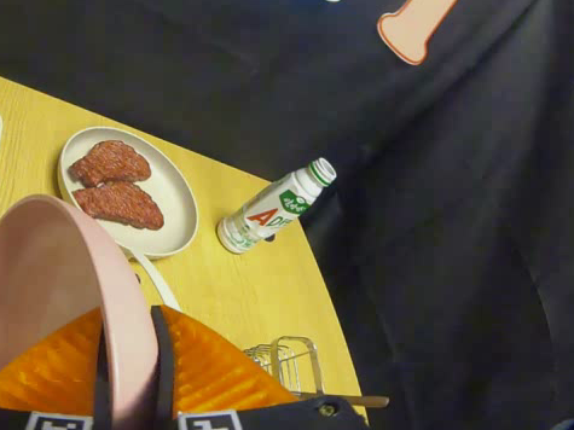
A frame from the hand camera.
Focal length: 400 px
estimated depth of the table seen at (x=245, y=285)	22 in
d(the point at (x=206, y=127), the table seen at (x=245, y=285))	13 in
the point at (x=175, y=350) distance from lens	4 in
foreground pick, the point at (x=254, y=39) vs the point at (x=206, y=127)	the point at (x=254, y=39)
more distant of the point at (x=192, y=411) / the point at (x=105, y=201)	the point at (x=105, y=201)
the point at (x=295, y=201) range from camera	21 in
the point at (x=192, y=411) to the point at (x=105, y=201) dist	15 in
